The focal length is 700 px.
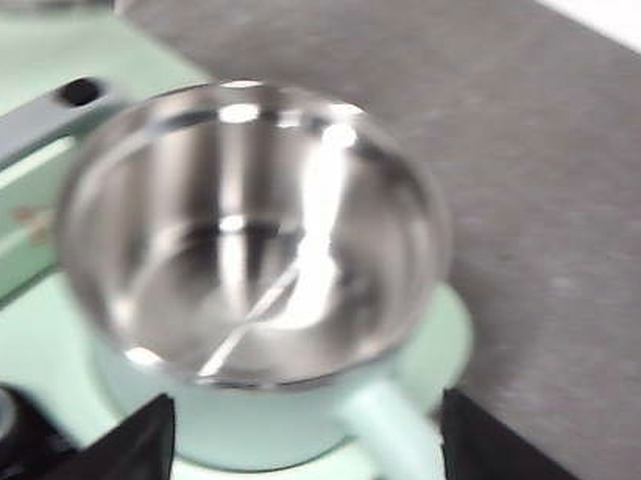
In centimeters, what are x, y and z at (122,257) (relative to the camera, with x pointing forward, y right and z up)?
(32.0, -9.1, -0.8)

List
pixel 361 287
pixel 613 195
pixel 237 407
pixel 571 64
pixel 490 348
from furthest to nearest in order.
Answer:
pixel 571 64 → pixel 613 195 → pixel 490 348 → pixel 361 287 → pixel 237 407

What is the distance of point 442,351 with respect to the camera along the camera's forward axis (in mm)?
356

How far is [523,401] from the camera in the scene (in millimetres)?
407

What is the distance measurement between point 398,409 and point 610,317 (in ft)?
0.801

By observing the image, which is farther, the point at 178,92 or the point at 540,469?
the point at 178,92

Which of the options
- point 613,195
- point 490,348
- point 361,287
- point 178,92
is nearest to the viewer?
point 178,92

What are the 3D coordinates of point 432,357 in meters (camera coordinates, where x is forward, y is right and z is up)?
(0.354, 0.056, -0.059)

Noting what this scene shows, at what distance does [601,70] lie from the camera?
2.002 ft

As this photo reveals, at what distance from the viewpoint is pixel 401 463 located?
25.4 centimetres

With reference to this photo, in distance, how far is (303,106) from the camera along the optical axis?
0.325 meters

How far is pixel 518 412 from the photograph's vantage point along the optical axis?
0.402 m

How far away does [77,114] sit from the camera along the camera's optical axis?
0.323 m

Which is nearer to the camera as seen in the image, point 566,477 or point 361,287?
point 566,477

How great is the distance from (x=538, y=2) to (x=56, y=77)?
1.524 ft

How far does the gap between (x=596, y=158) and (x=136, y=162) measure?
370mm

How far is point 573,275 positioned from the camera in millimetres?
469

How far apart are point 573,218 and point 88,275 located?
0.348 m

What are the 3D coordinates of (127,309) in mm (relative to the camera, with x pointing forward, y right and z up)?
(321, -89, -32)

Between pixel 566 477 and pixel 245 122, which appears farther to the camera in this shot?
pixel 245 122

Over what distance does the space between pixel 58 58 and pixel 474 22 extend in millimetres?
380

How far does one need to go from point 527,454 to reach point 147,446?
0.054 m

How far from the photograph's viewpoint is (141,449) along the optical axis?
0.327 ft
